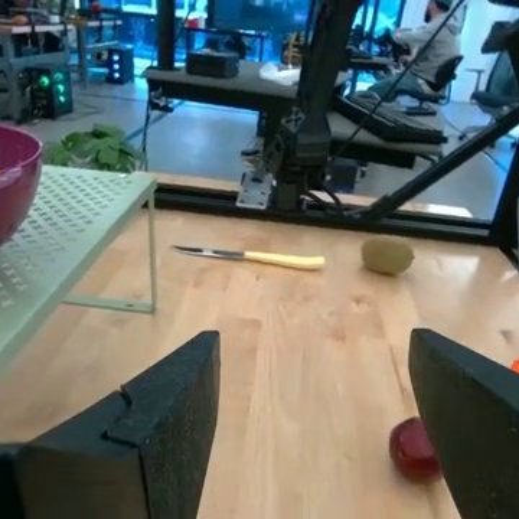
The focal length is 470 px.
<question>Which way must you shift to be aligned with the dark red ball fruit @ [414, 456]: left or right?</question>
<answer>Right.</answer>
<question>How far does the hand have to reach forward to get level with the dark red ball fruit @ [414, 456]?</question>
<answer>Roughly 0.175 metres.</answer>
